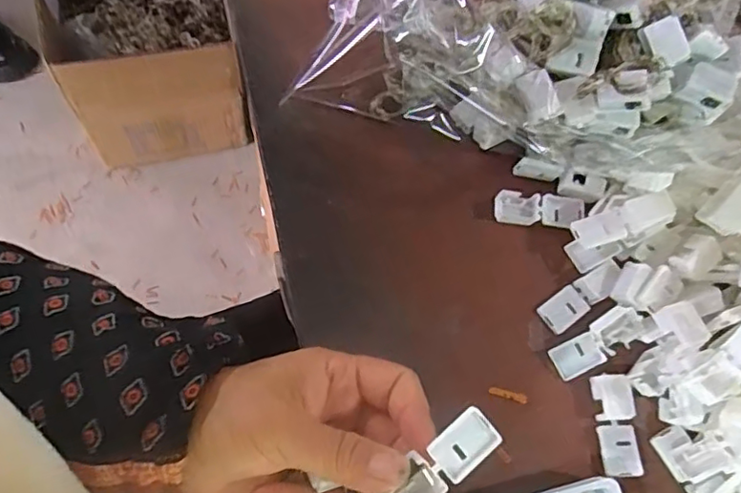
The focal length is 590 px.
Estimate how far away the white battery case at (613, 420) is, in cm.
33.2
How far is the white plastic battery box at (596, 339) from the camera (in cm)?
34.5
